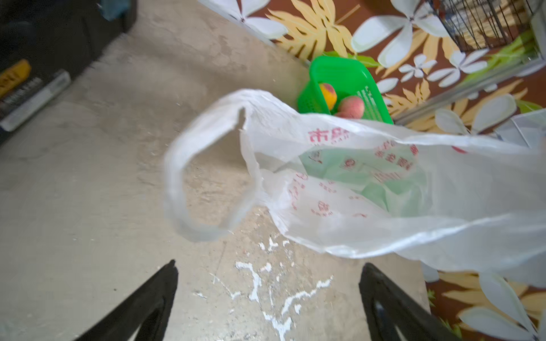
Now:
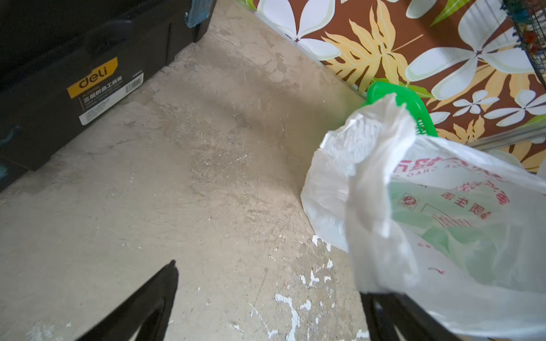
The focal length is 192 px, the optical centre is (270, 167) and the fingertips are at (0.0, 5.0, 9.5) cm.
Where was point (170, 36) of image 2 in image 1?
[88, 31]
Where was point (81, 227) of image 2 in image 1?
[25, 229]
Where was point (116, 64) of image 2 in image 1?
[27, 66]
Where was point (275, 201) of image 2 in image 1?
[229, 181]
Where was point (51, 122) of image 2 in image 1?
out of view
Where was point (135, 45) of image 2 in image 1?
[46, 44]
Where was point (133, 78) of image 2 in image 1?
[55, 78]
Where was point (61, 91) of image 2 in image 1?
out of view
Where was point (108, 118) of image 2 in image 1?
[37, 121]
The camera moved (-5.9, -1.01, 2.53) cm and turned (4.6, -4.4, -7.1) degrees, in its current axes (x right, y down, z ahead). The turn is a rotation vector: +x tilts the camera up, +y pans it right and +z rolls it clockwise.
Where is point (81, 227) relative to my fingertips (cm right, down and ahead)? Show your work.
Same point in image 1: (25, 229)
Lens distortion: small
Corrected for the turn = (25, 229) rotated by (-4.6, 4.4, 7.1) degrees = (50, 212)
Parallax in x = 50 - 81 = -31 px
Pixels from centre = 50 - 270 = -220 px
Depth = (focal length * move right - pixels from centre * move ahead) / parallax = (192 * (-5.9) - (-220) * 2.53) / (-31) = (-1132.8 - (-556.6)) / (-31) = -576.2 / (-31) = 18.6 cm
Right of the camera: about -18.5 cm
Down from the camera: about 5.5 cm
From the fingertips = (right, down, depth) - fingertips = (-18.5, 5.5, 18.6) - (0.0, 5.0, 9.5) = (-18.5, 0.5, 9.1) cm
Is that point where the fingertips would close? no
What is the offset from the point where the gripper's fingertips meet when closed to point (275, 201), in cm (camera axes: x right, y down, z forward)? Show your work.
Same point in image 1: (229, 181)
Lens distortion: small
Corrected for the turn = (229, 181) rotated by (-4.6, 4.4, 7.1) degrees = (242, 192)
Parallax in x = 242 - 275 = -33 px
Pixels from centre = 242 - 270 = -28 px
Depth = (focal length * move right - pixels from centre * move ahead) / parallax = (192 * (-5.9) - (-28) * 2.53) / (-33) = (-1132.8 - (-70.84)) / (-33) = -1061.96 / (-33) = 32.2 cm
Right of the camera: about 0.8 cm
Down from the camera: about 5.3 cm
From the fingertips = (right, down, depth) - fingertips = (0.8, 5.3, 32.2) - (0.0, 5.0, 9.5) = (0.8, 0.3, 22.7) cm
Is that point where the fingertips would close? no
